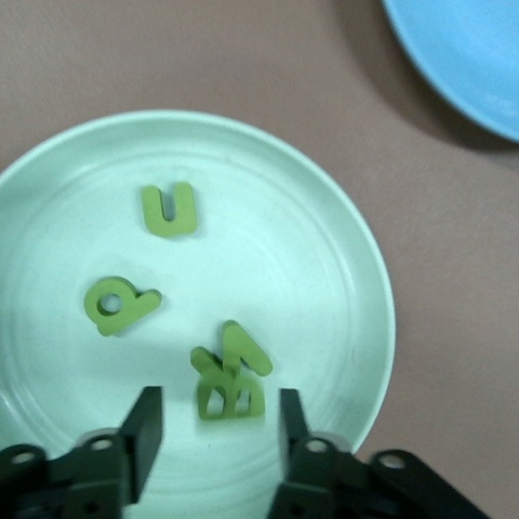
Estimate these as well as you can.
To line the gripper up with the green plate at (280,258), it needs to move 3 cm to the right.
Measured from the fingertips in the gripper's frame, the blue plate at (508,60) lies 13 cm to the right, 16 cm up and 5 cm forward.
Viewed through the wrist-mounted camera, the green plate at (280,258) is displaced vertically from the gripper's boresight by 6 cm up.
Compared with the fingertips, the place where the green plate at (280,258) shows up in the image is higher.
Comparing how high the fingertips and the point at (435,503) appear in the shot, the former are higher.
